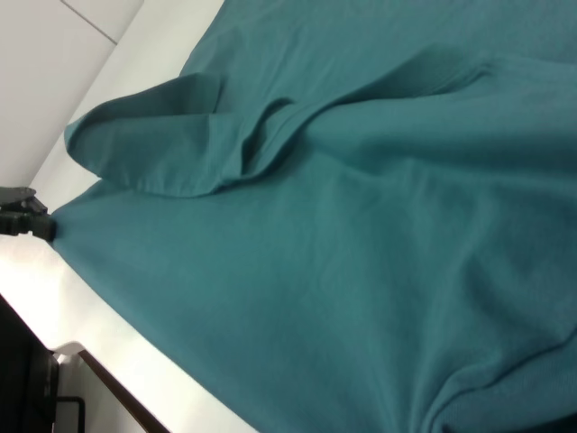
Which is nearer to us in this shot, point x=320, y=293 or point x=343, y=33? Tell me briefly.
Point x=320, y=293 is closest.

Which is nearer to us in this shot, point x=63, y=128 or point x=418, y=93? Tell me briefly.
Point x=418, y=93 is closest.

Which is nearer to us in this shot, point x=72, y=49 or point x=141, y=242? Tell me briefly.
Point x=141, y=242 is closest.

does the camera sit more than 200 centimeters from point x=72, y=43
Reply YES or NO.
NO

How far apart are point x=343, y=33 and point x=72, y=49 in real space, point to point? A rough figure will do. Tell me briefly.
~62 centimeters

How far would I have to move to get from point x=141, y=242 to point x=72, y=43 in a straight line? A rough figure will do. Tell me briefly.
Best guess: 57 centimeters.

How far are point x=418, y=93 and point x=63, y=128 from each other? A rough figure will do. Tell me briefly.
About 72 centimeters.

